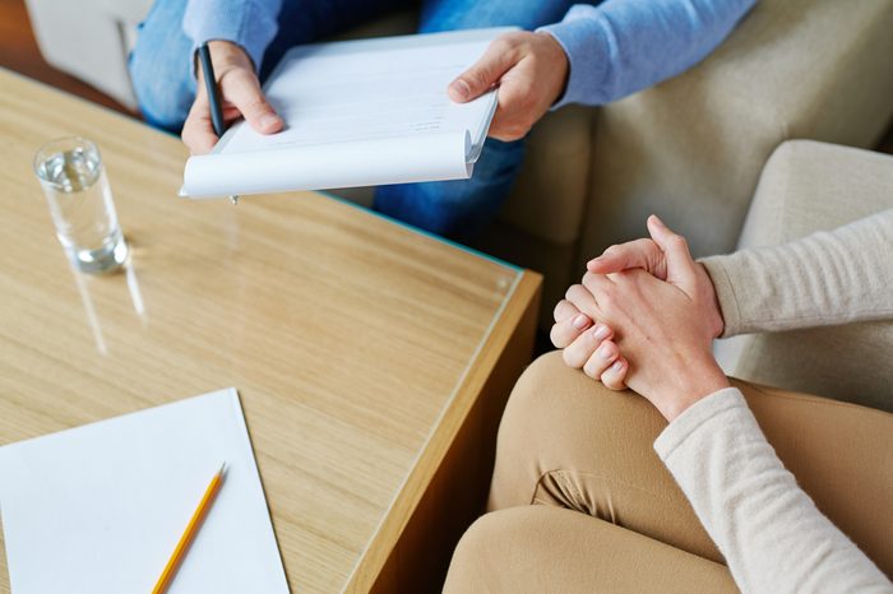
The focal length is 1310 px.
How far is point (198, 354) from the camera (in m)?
1.101
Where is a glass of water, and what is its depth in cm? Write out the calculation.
Pixel: (81, 204)
Edge pixels: (59, 139), (105, 270)
Size in pixels = √((105 − 59)² + (270 − 139)²) = 139 px
Actual size ≈ 12.1 cm
Depth = focal length × actual size / size in pixels = 1310 × 12.1 / 139 = 114.0 cm
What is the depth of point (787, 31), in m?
1.306
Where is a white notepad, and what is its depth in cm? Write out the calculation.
Pixel: (357, 120)
Edge pixels: (184, 173), (510, 28)
Size in pixels = √((510 − 184)² + (173 − 28)²) = 357 px
Actual size ≈ 29.5 cm
Depth = focal length × actual size / size in pixels = 1310 × 29.5 / 357 = 108.2 cm
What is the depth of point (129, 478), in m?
1.020
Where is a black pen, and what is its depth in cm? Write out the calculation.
Pixel: (213, 96)
Edge pixels: (202, 43), (235, 203)
Size in pixels = √((235 − 202)² + (203 − 43)²) = 163 px
Actual size ≈ 14.1 cm
Depth = focal length × actual size / size in pixels = 1310 × 14.1 / 163 = 113.3 cm
